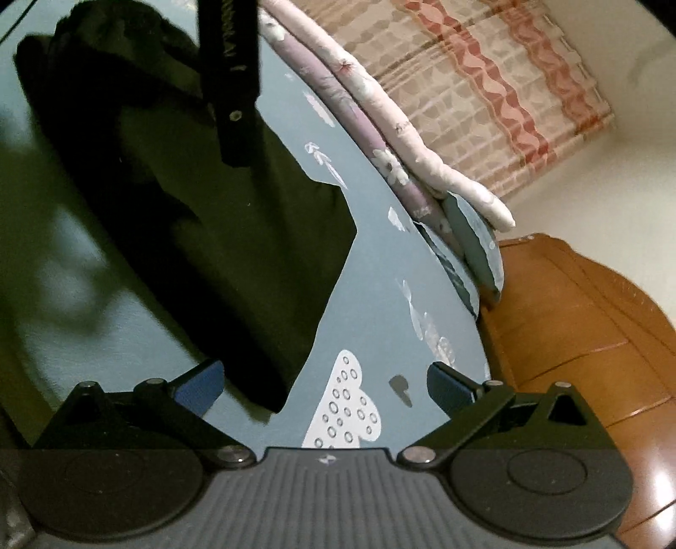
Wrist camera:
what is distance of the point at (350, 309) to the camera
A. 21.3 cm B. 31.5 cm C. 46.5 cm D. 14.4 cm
B

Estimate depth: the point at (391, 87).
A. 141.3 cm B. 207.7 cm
B

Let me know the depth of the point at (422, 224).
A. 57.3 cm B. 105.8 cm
B

